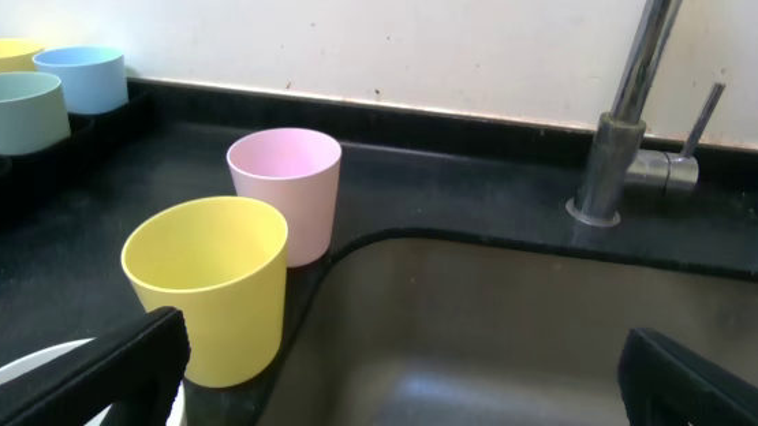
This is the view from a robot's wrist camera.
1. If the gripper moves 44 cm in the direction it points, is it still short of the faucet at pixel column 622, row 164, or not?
no
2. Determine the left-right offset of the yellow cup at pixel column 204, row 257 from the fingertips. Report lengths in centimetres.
11.8 cm to the left
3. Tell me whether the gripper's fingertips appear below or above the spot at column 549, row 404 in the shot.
above
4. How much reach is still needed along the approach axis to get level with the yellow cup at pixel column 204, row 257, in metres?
0.135 m
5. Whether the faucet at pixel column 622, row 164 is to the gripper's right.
yes
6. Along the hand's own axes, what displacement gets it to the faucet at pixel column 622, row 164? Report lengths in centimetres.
17.6 cm to the right, then 8.4 cm down, then 26.8 cm forward
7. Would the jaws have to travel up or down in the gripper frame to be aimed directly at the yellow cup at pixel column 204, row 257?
down
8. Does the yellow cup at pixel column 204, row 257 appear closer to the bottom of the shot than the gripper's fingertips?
no
